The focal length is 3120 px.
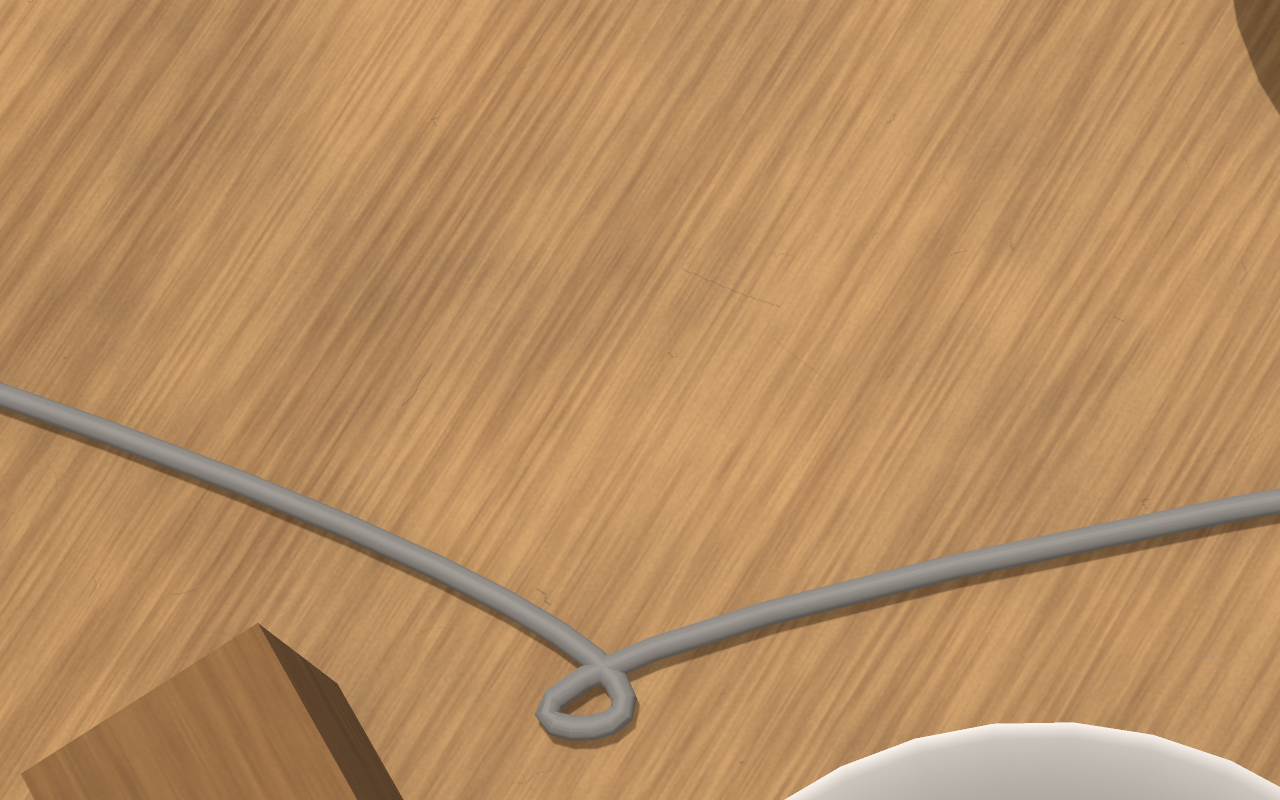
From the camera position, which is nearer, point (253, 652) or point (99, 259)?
point (253, 652)

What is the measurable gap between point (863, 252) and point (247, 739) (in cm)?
15.7

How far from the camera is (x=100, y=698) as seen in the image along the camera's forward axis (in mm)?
622

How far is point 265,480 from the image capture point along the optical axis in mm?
625

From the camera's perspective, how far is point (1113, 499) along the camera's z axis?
1.948 ft

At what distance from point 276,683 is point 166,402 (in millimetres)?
98

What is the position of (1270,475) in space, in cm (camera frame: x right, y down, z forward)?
(11.9, 1.4, 58.9)

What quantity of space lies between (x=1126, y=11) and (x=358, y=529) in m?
0.184

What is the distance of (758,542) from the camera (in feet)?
1.984

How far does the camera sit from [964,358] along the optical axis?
60.8 centimetres

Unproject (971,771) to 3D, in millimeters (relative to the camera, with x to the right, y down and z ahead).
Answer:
(60, 68, 568)

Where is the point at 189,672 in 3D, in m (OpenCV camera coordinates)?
(-0.081, 0.049, 0.565)

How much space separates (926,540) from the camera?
59.8cm

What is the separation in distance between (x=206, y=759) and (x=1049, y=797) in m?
0.152

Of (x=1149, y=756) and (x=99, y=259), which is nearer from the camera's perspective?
(x=1149, y=756)

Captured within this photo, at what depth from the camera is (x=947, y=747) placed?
56.9 centimetres

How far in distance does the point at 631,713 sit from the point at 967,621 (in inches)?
2.61

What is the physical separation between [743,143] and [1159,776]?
0.513 ft

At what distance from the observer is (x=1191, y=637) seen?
0.583 meters

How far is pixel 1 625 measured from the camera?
0.631 metres
